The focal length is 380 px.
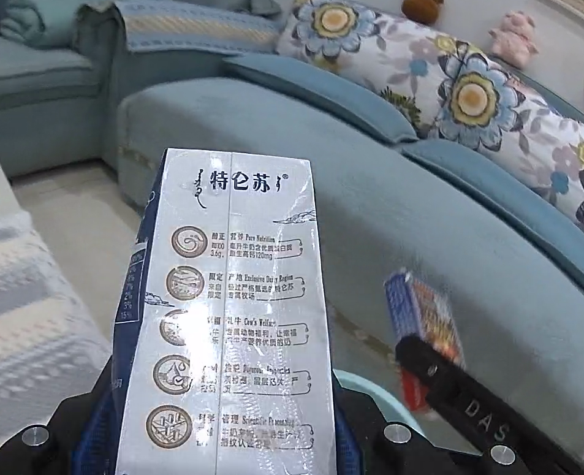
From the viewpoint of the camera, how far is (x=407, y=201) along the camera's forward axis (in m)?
0.75

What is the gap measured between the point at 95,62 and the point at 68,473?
1322 millimetres

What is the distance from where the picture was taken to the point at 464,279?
606 mm

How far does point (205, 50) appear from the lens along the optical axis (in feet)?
3.60

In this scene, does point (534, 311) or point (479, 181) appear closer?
point (534, 311)

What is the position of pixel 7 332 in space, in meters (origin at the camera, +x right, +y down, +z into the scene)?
(-0.253, 0.083, 0.261)

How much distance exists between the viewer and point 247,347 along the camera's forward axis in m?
0.10

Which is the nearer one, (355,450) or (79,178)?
(355,450)

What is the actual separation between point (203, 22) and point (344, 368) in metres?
1.10

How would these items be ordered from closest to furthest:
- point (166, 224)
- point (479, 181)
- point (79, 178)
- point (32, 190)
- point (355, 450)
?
point (355, 450) → point (166, 224) → point (479, 181) → point (32, 190) → point (79, 178)

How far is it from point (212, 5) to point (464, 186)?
145.2 cm

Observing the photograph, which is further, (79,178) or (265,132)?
(79,178)

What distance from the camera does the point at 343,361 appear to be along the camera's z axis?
75.9cm

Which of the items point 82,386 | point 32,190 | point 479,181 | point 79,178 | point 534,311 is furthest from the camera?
point 79,178

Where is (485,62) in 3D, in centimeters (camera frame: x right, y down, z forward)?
(63.3, -55.0, 99.1)

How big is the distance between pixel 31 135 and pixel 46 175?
210 millimetres

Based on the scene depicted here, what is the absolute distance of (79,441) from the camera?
0.07 m

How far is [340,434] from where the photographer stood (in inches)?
3.37

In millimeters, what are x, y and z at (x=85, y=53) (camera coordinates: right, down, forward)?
(-685, -671, 1070)

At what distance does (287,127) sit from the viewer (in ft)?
2.89

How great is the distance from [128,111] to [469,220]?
3.125 ft

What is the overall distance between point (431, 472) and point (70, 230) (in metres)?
1.13

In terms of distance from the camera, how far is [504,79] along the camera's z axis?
0.96 meters
